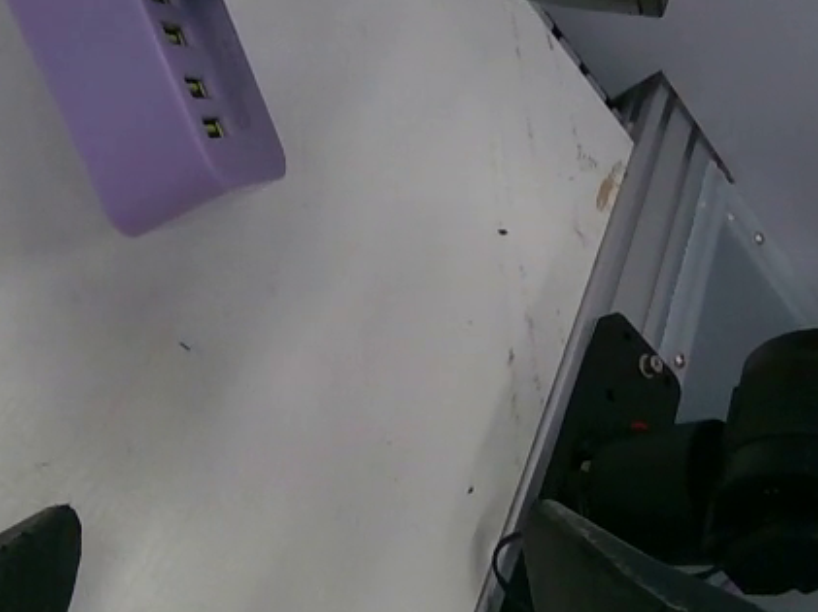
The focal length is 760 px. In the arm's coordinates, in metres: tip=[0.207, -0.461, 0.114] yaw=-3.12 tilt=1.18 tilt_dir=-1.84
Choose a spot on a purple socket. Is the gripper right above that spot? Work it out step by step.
Purple socket: pixel (135, 45)
Spot straight below the gripper: (117, 538)
Offset right in the picture ≈ -0.038 m (measured in the arm's xy plane; from this camera angle, the point appears right of the landing spot)
Offset up in the picture ≈ 0.096 m
Picture right, in the arm's axes = (cos(yaw), sin(yaw)) = (cos(-3.12), sin(-3.12)) = (-1.000, -0.022)
Picture up, in the arm's axes = (-sin(yaw), cos(yaw)) = (0.022, -1.000)
Move = offset right × picture right + offset up × picture up = -0.038 × (-1.000, -0.022) + 0.096 × (0.022, -1.000) = (0.040, -0.095) m
New position = tip + move = (0.207, -0.461) + (0.040, -0.095) = (0.247, -0.556) m
Distance to move = √(0.040² + (-0.095)²) = 0.103 m
Lined up (within 0.02 m)? 0.103 ≥ 0.02, so no
